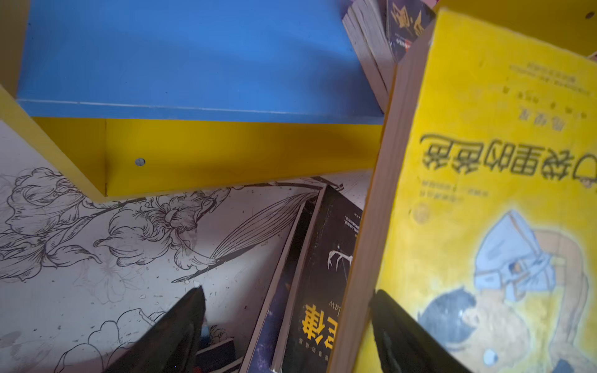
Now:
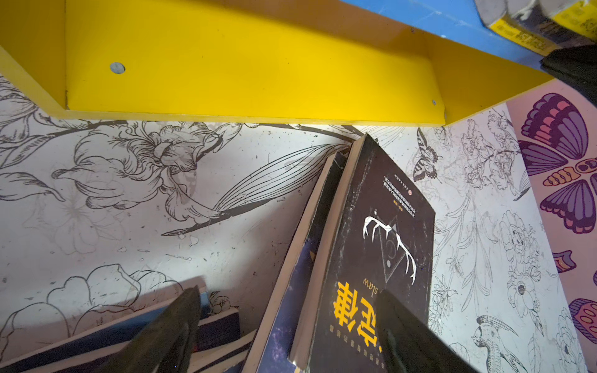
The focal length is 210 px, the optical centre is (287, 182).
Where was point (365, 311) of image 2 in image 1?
[331, 328]
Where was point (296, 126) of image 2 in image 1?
[273, 183]
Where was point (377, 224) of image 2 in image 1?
[340, 256]
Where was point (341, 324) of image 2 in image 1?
[310, 337]
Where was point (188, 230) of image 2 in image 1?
[191, 276]
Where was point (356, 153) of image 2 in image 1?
[319, 201]
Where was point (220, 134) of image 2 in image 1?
[214, 198]
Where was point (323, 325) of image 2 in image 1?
[293, 339]
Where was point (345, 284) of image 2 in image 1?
[312, 306]
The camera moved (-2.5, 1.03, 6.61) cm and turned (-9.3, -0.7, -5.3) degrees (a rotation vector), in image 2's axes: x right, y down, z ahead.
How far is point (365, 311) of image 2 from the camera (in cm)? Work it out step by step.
Same point in image 1: (331, 328)
Lens distortion: small, but non-square pixels can throw off triangulation
Estimated depth ≈ 16.6 cm
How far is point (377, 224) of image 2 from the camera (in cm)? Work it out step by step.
Same point in image 1: (340, 256)
Lens distortion: small
With the camera's turn undone = (340, 256) rotated by (9.3, 0.7, 5.3) degrees = (335, 224)
Shift in x = 335 - 377 = -42 px
Pixels from centre = 335 - 287 = 48 px
Depth = (focal length · move right - pixels from centre · move ahead) / shift = (210 · (-2.5) - 48 · 6.61) / (-42) = (-525 - 317.28) / (-42) = -842.28 / (-42) = 20.1 cm
